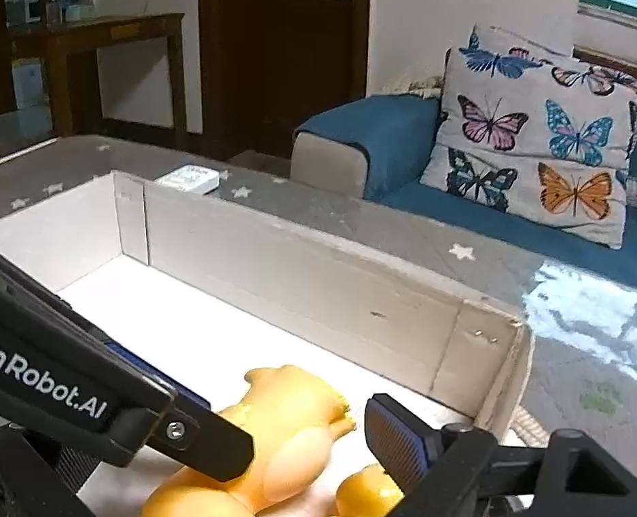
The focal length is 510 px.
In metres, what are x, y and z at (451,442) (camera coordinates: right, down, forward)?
(0.030, 0.040, 0.103)

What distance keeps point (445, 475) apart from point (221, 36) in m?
2.54

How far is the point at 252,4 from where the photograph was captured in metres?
2.34

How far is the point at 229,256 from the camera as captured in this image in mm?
310

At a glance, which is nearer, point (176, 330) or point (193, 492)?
point (193, 492)

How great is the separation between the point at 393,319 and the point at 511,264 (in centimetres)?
20.3

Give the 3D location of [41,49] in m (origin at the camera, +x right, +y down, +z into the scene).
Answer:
(-1.151, -0.924, 1.795)

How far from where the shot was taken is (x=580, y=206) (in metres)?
1.29

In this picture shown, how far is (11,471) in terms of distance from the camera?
0.07m

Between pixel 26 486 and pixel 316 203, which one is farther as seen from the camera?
pixel 316 203

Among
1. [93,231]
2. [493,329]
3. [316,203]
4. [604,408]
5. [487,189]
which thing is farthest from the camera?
[487,189]

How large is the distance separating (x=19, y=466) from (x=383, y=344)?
0.22 meters

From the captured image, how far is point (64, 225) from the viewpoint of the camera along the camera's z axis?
1.016 ft

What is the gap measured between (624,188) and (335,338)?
1353mm

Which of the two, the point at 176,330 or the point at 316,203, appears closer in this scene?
the point at 176,330

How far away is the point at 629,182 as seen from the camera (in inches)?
56.92

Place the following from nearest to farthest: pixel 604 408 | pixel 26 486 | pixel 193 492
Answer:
pixel 26 486
pixel 193 492
pixel 604 408

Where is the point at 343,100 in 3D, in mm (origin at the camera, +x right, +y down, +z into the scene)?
(133, -735, 2287)

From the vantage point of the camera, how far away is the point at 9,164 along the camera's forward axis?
1.897ft

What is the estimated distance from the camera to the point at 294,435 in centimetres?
17.2

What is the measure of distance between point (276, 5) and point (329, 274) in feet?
7.72

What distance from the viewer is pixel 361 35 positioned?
6.317ft

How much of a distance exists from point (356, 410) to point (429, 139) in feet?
4.61
